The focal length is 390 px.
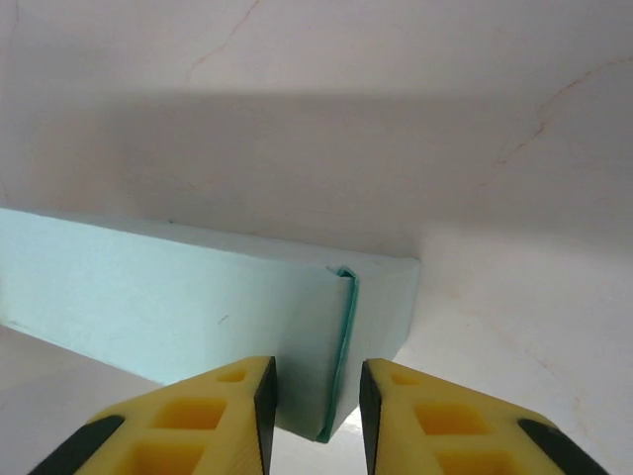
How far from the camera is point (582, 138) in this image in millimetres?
154

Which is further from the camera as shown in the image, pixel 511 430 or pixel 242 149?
pixel 242 149

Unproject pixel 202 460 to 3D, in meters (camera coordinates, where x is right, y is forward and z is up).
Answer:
(-0.016, 0.054, -0.031)

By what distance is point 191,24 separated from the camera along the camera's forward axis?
0.762 feet

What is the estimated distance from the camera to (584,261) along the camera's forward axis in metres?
0.154

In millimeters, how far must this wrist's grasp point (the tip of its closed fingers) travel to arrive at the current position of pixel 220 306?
32

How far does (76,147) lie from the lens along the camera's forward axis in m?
0.274

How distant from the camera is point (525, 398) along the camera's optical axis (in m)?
0.163

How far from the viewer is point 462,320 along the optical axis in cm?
17.3

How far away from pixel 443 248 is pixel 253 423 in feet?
0.425

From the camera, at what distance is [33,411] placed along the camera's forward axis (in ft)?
0.967

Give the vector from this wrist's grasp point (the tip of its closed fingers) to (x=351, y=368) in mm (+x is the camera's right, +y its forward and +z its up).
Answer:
(8, 3, 1)

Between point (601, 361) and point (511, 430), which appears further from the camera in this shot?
point (601, 361)

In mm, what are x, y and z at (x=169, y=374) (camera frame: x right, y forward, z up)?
(-41, 110, -39)

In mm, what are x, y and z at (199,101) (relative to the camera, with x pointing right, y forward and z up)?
(-68, 230, 81)

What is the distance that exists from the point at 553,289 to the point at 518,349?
1.15 inches

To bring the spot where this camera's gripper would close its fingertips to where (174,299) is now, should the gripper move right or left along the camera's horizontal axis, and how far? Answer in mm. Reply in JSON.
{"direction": "left", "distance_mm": 41}

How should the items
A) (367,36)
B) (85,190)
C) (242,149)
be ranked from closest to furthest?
(367,36) < (242,149) < (85,190)

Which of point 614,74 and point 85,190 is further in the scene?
point 85,190

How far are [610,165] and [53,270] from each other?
210 mm

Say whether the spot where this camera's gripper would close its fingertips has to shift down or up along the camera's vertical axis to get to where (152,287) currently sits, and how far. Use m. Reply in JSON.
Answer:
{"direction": "up", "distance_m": 0.019}

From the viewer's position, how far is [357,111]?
0.628 ft

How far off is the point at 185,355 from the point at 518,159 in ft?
0.491

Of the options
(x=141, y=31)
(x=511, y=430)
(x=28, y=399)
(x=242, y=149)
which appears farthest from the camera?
(x=28, y=399)

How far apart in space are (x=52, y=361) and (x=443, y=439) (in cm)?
31.7

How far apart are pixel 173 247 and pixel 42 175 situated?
25.0cm

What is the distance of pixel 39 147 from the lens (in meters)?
0.290
